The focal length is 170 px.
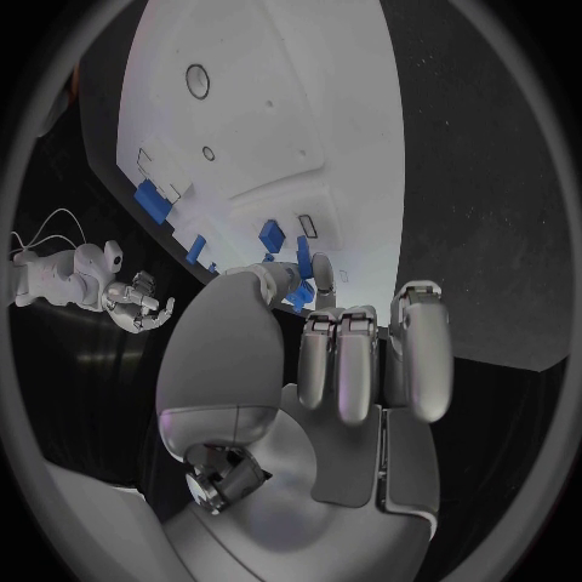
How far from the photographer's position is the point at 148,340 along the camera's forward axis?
0.754 meters

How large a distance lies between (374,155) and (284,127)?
5.5cm

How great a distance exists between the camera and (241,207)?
0.512ft

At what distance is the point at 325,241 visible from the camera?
14.3 cm

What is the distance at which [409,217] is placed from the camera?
99 mm

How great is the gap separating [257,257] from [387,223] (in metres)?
0.173

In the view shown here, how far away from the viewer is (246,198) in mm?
148

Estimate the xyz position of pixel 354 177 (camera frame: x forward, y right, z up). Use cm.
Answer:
(9.3, 4.2, 6.1)

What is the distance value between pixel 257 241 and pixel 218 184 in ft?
0.239

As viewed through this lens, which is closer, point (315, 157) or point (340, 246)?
point (315, 157)

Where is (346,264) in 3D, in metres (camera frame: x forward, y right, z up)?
(0.167, 0.058, 0.024)

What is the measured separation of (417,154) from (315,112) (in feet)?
0.208

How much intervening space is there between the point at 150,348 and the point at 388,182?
121.2cm

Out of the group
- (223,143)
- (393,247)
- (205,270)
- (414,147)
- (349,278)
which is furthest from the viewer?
(205,270)

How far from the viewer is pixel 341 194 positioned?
0.108m

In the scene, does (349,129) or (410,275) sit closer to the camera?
(349,129)

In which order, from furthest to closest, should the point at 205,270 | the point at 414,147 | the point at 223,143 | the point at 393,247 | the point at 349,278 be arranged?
the point at 205,270 → the point at 349,278 → the point at 393,247 → the point at 223,143 → the point at 414,147

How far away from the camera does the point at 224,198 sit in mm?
147

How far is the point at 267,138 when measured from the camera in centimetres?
8.7

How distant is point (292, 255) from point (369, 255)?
0.087 m

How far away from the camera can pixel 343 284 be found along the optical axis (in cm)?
19.9

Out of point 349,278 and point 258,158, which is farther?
point 349,278

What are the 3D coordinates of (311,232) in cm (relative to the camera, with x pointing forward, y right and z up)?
(14.0, 1.7, 4.3)
